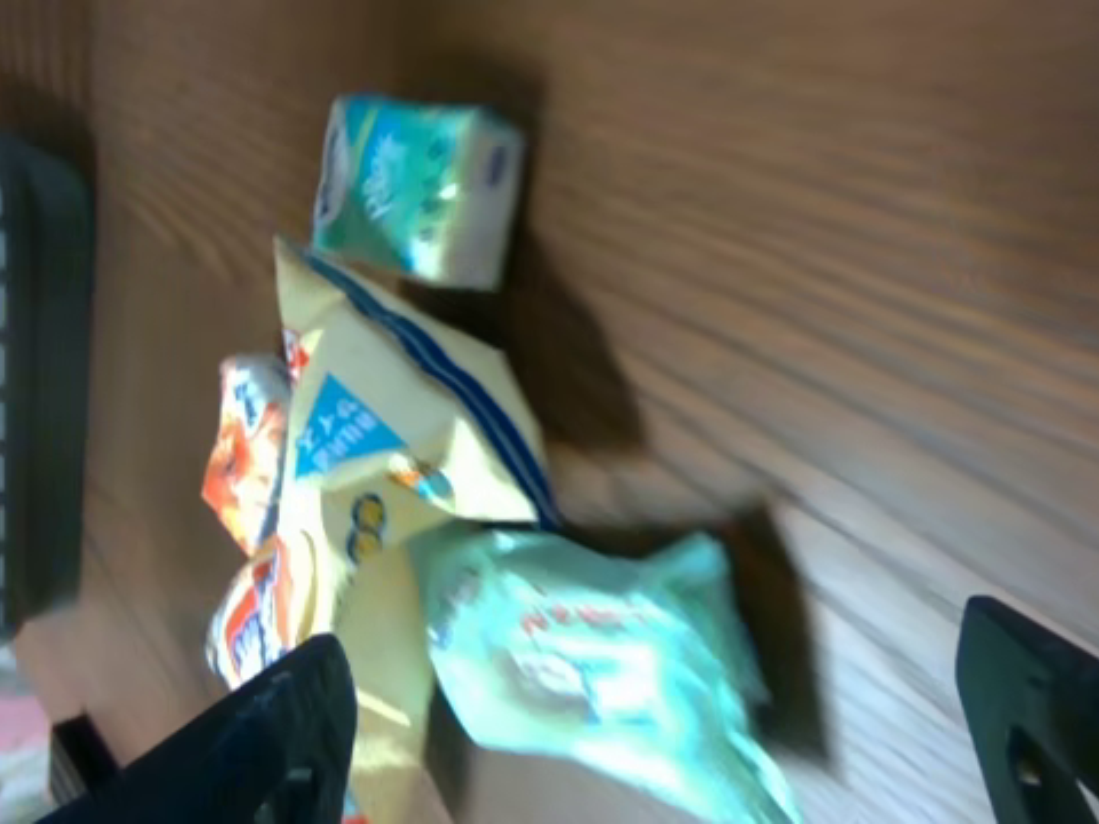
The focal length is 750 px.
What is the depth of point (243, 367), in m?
0.301
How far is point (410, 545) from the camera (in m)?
0.225
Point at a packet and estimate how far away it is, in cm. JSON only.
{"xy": [589, 648], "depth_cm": 18.9}
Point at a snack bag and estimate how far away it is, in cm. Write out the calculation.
Position in the image: (422, 161)
Endpoints: (405, 273), (430, 106)
Size in the image = sqrt((430 - 405)^2 + (273 - 106)^2) = 169 px
Actual size ≈ 4.9 cm
Distance = focal length * actual size / size in the image = 750 * 4.9 / 169 = 21.7 cm
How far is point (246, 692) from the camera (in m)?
0.074
